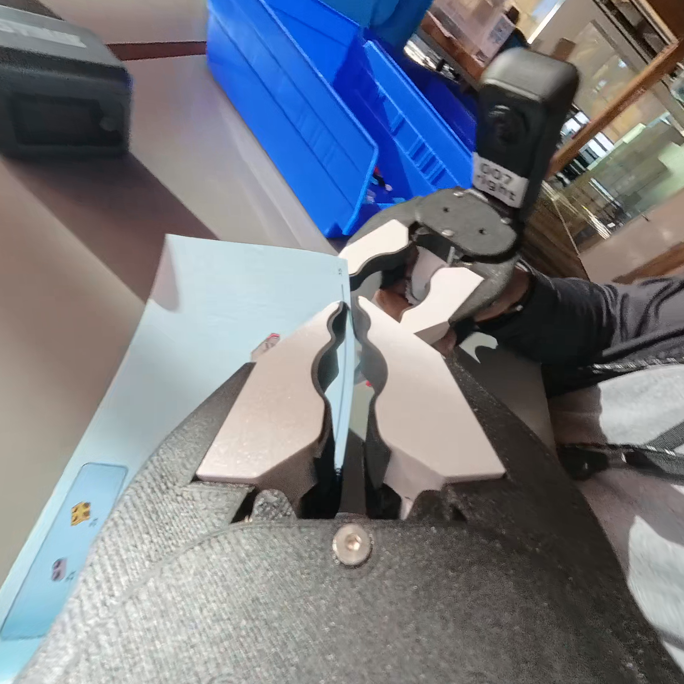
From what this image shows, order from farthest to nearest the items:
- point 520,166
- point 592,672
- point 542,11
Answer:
1. point 542,11
2. point 520,166
3. point 592,672

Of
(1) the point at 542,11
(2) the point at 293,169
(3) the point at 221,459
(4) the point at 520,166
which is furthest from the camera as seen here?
(1) the point at 542,11

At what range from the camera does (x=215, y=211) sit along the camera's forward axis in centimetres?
25.6

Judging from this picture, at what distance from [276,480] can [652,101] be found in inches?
304.07

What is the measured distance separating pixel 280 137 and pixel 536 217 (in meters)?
4.872

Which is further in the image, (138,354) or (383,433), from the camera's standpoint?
(138,354)

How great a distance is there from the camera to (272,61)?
28.1 centimetres

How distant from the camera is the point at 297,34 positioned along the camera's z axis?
384 millimetres

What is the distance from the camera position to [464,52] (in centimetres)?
127.2

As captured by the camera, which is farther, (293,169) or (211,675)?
(293,169)

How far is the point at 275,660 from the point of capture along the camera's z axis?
0.133ft

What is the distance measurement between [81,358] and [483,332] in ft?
1.235

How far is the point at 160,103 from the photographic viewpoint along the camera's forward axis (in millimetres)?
288

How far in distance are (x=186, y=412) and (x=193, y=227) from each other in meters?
0.143

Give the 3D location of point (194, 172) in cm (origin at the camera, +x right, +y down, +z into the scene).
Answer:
(-12.5, -14.6, 26.6)

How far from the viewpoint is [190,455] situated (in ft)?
0.230

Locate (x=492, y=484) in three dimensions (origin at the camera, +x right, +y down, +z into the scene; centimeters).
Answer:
(3.1, 2.9, 6.3)

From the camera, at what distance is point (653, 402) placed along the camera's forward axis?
275mm

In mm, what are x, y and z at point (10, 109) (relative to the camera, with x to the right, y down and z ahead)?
(-178, -125, 169)

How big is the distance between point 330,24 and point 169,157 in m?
0.320

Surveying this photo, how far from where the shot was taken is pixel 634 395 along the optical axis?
0.963 feet

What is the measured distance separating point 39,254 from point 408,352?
207 mm

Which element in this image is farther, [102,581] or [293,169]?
[293,169]
